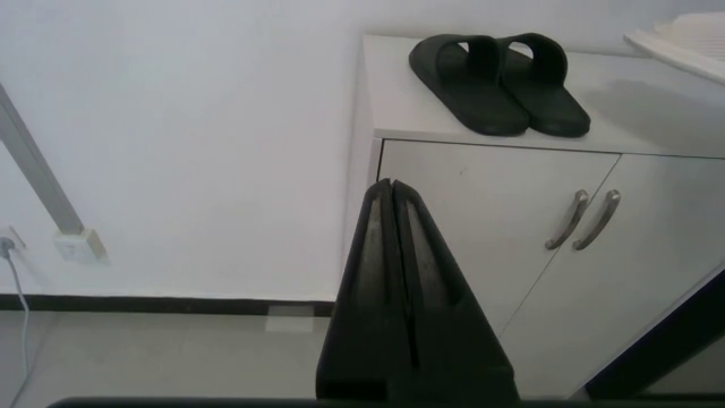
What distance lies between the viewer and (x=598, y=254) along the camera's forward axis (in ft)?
1.785

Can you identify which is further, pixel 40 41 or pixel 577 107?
pixel 40 41

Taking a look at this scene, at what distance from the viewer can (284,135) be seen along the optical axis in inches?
28.27

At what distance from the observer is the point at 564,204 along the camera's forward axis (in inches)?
18.31

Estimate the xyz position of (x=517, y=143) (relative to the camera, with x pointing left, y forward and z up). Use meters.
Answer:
(-0.168, 0.392, 0.070)

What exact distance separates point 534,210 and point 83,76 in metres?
0.755

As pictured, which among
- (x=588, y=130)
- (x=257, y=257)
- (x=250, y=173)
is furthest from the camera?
(x=257, y=257)

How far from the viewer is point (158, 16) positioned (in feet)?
1.887

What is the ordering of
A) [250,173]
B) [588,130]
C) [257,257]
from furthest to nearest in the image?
1. [257,257]
2. [250,173]
3. [588,130]

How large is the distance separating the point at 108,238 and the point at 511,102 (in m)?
0.921

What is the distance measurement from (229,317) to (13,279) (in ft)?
1.813

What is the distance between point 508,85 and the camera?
0.458 metres

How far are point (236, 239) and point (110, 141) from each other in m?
0.336

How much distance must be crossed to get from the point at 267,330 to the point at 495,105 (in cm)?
92.4

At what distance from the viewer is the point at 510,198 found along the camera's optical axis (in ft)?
1.458

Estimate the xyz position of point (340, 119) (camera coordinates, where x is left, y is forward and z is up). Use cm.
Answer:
(4.0, 70.3, 17.0)

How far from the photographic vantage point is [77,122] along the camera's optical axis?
0.677 m

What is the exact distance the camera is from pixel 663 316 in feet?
2.189

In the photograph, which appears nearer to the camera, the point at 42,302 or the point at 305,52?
the point at 305,52

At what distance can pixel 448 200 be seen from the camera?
0.433 metres

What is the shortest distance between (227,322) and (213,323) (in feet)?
0.126

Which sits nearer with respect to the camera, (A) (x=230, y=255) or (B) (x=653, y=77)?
(B) (x=653, y=77)

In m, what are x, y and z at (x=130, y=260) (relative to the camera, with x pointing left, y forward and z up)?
(0.586, 0.924, -0.132)
